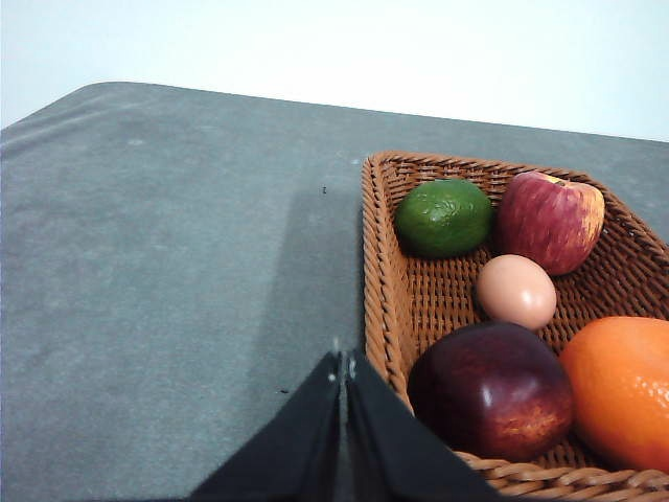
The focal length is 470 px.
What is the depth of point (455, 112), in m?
0.708
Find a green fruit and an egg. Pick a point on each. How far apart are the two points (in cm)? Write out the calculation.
Green fruit: pixel (444, 214), depth ~ 33.0 cm
Egg: pixel (514, 288), depth ~ 28.2 cm
Offset in the image plane ~ 5.7 cm
Depth offset = 33.0 - 28.2 = 4.8 cm
Distance = sqrt(offset in the image plane**2 + depth offset**2) = sqrt(5.7**2 + 4.8**2) = 7.5 cm
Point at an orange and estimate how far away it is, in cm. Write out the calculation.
Pixel: (614, 361)
Edge pixels: (614, 317), (614, 464)
Size in pixels = 464 - 317 = 147 px
Physical size ~ 6.8 cm
Distance from the camera = focal length * physical size / size in pixels = 470 * 6.8 / 147 = 21.7 cm
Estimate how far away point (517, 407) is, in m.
0.187
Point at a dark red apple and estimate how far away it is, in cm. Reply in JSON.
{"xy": [491, 389], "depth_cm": 18.8}
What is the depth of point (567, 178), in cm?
39.8
